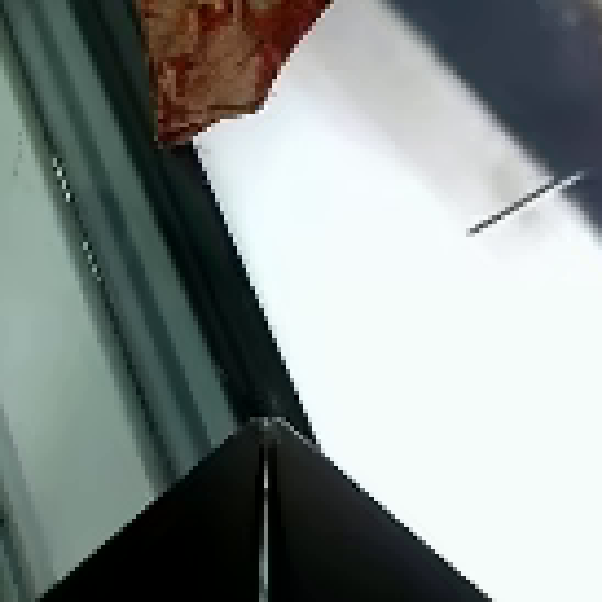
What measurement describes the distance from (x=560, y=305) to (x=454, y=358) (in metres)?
0.044

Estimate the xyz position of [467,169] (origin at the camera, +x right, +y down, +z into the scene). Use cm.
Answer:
(6.6, -5.2, 40.4)

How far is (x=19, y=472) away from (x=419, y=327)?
20.7 centimetres

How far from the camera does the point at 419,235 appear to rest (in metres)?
0.408

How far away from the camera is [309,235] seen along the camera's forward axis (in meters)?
0.429

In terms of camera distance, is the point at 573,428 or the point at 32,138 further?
the point at 32,138

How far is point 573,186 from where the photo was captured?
1.263ft

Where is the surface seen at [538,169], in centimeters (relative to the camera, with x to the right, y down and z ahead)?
(9.1, -5.0, 39.2)

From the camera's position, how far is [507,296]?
1.276 feet

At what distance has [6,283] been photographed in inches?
19.62

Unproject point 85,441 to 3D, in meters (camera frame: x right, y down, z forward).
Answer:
(-0.099, 0.065, 0.460)

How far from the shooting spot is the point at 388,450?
396 millimetres

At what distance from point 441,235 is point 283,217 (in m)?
0.072

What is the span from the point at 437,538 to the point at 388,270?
0.108 meters

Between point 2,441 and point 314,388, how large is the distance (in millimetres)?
166

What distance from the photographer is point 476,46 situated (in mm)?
411

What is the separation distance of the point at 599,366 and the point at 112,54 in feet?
0.908

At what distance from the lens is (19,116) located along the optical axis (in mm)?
516

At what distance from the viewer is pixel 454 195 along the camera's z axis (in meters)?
0.405
